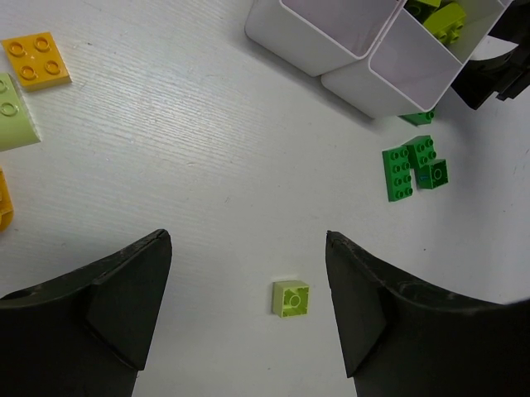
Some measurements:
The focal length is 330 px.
If the orange lego @ (34,55) were nudged slightly to the left in the image, would the gap between it and the green brick @ (396,163) in the photo shrink?
no
Shifting my gaze from the green brick @ (396,163) to the orange lego @ (34,55) in this shot, do my eyes move right or left?
left
Trimming the image upward from its lower edge, which of the green brick @ (396,163) or the orange lego @ (34,55) is the first to be trimmed off?
the green brick
With y pointing up, when moving the mouse from the green brick @ (396,163) to the orange lego @ (34,55), is the vertical offset positive or negative?
positive
